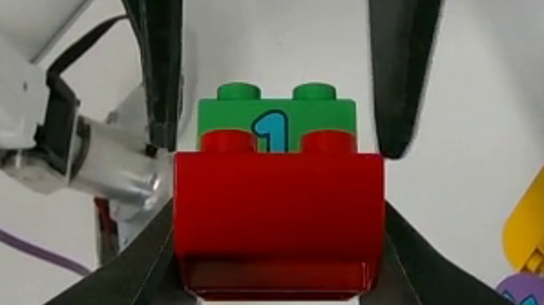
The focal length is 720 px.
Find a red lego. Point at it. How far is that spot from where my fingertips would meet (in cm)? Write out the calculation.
Where the fingertips would meet: at (279, 213), depth ~ 14.9 cm
Red lego: at (272, 227), depth ~ 10.9 cm
Ahead = object depth - fingertip depth = 10.9 - 14.9 = -4.0 cm
Right of the fingertips ~ 0.0 cm
Down from the fingertips ~ -0.4 cm
Distance = sqrt(ahead**2 + right**2 + down**2) = sqrt((-4.0)**2 + 0.0**2 + (-0.4)**2) = 4.0 cm
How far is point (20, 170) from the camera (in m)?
0.583
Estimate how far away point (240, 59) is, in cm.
64.9
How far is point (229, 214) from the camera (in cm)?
10.9
